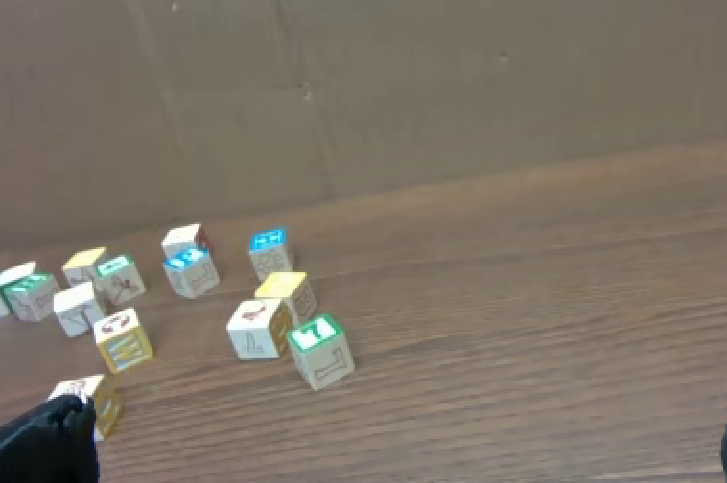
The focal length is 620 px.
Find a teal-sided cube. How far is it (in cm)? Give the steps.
Pixel: (315, 340)
Opposite edges: (307, 323), (335, 380)
Size in the image = √((335 - 307)² + (380 - 323)²) = 64 px
Actual size ≈ 4.0 cm
Distance from the camera = focal length × actual size / size in the image = 620 × 4.0 / 64 = 38.8 cm
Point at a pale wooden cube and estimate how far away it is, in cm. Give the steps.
Pixel: (261, 322)
Opposite edges: (258, 299), (258, 359)
Size in the image = 359 - 299 = 60 px
Actual size ≈ 4.0 cm
Distance from the camera = focal length × actual size / size in the image = 620 × 4.0 / 60 = 41.3 cm
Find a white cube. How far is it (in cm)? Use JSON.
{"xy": [77, 301], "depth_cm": 49.7}
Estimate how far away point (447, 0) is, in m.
0.56
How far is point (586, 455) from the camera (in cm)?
30.5
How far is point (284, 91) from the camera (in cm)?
61.0
